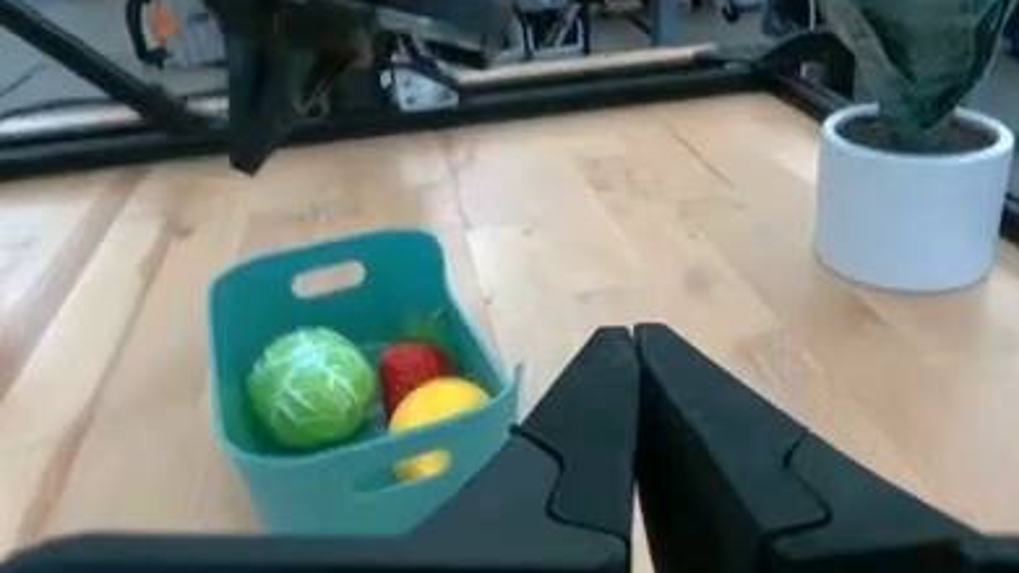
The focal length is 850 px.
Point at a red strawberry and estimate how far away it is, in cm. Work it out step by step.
Location: (413, 363)
Opposite edges: (382, 385), (436, 349)
Size in pixels = sqrt((436 - 382)^2 + (385 - 349)^2) = 65 px
Actual size: about 2.7 cm
Distance = focal length * actual size / size in pixels = 850 * 2.7 / 65 = 35.3 cm
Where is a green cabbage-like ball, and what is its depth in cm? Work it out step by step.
Location: (314, 389)
Opposite edges: (258, 415), (365, 362)
Size in pixels = sqrt((365 - 258)^2 + (415 - 362)^2) = 119 px
Actual size: about 4.6 cm
Distance = focal length * actual size / size in pixels = 850 * 4.6 / 119 = 32.9 cm
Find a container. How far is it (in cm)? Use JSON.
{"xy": [329, 493], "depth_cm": 26.7}
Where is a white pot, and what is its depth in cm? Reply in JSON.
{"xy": [910, 209], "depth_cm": 41.8}
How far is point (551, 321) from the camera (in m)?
0.434
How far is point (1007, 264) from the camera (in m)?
0.456
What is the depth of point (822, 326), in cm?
41.3
